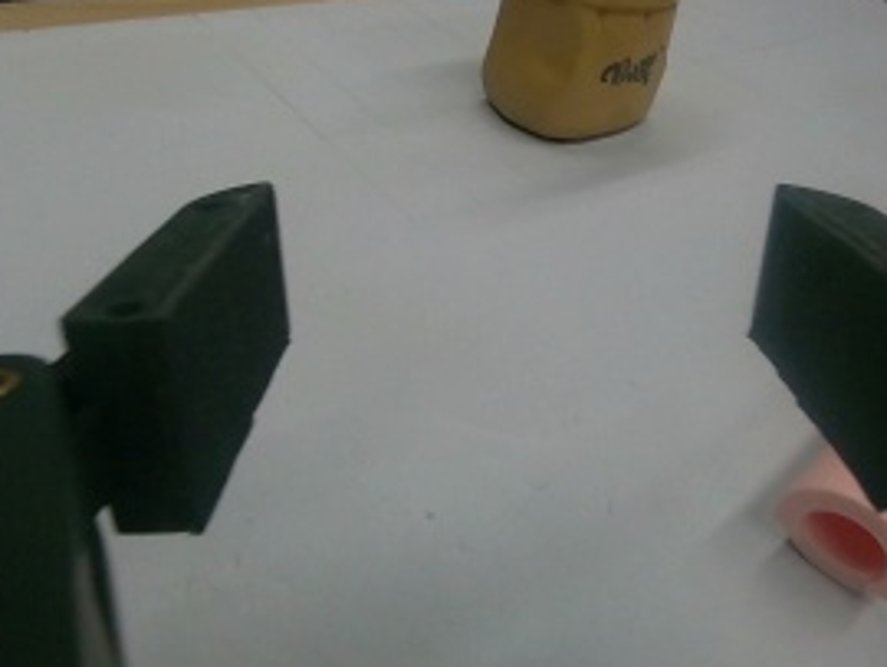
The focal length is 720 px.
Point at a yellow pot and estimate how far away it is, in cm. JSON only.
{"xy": [583, 24], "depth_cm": 28.8}
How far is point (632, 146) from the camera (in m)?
0.326
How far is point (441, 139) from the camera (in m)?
0.306
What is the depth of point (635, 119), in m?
0.334
